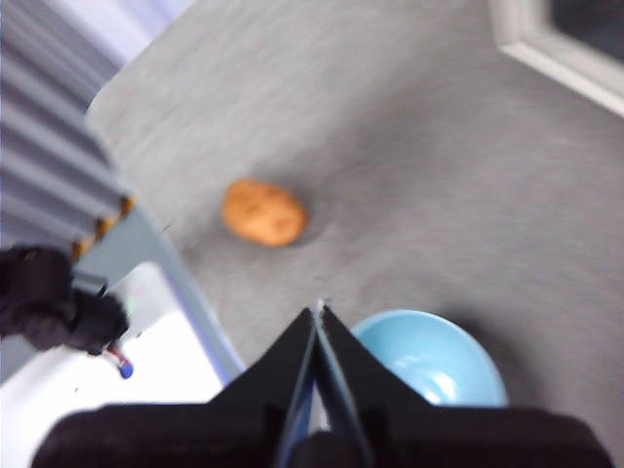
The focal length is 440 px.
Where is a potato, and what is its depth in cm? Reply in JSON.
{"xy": [262, 211], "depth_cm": 42.2}
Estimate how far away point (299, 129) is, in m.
0.516
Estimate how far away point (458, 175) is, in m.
0.416
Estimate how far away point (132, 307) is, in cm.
50.7
